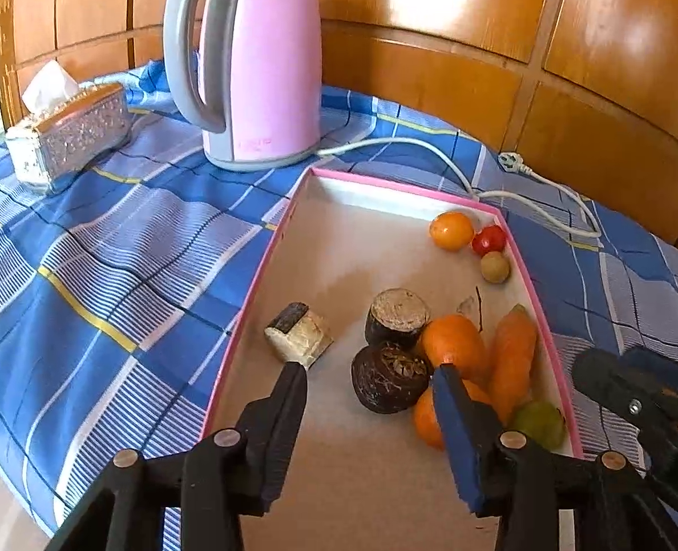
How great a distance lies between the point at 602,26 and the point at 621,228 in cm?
29.6

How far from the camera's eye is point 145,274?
0.23m

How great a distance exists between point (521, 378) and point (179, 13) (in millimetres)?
358

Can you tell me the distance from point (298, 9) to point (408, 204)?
0.22 meters

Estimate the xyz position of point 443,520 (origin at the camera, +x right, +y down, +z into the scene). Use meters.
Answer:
(0.048, 0.119, 0.135)

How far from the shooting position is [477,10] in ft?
1.13

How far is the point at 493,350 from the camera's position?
0.20 meters

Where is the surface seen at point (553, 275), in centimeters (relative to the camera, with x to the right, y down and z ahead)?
(20.2, 0.0, 28.8)

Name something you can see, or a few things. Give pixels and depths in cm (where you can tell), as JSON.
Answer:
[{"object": "pink-rimmed tray", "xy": [279, 235], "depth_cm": 24.2}, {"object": "red tomato", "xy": [489, 239], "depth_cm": 27.6}, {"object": "tan fruit", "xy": [495, 266], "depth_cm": 25.9}, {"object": "green fruit", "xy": [539, 423], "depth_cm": 14.9}, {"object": "silver tissue box", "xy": [68, 138]}, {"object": "carrot", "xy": [513, 361], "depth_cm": 18.1}]

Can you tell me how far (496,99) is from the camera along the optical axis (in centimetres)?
41.7

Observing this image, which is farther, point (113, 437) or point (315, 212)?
point (315, 212)

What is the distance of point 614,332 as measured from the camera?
0.25 meters

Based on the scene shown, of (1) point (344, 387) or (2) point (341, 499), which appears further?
(1) point (344, 387)

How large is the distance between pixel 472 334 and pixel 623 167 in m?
0.46

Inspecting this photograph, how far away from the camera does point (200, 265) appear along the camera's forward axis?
24.8 cm

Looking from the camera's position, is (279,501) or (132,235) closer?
(279,501)

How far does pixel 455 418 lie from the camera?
3.35 inches

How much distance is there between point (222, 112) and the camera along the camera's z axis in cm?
30.8
